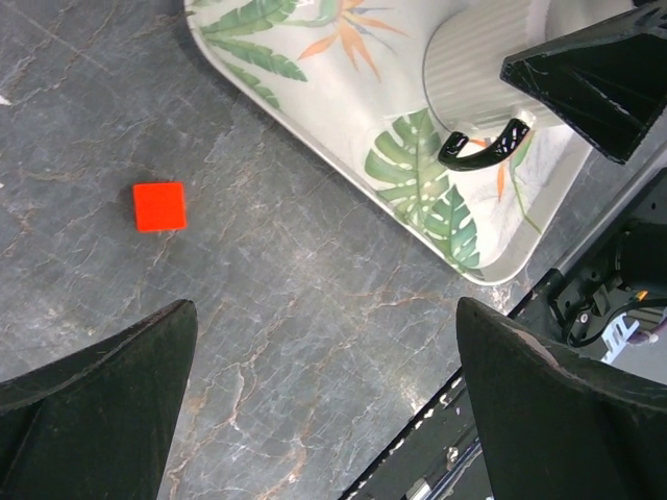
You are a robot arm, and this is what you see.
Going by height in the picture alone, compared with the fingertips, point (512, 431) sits lower.
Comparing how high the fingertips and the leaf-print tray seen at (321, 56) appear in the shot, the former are lower.
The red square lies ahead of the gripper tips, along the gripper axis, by 9.2 centimeters.
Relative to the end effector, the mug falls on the right.
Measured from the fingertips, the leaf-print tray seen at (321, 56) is 19.5 centimeters away.
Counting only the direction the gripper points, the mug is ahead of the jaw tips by 17.7 centimeters.
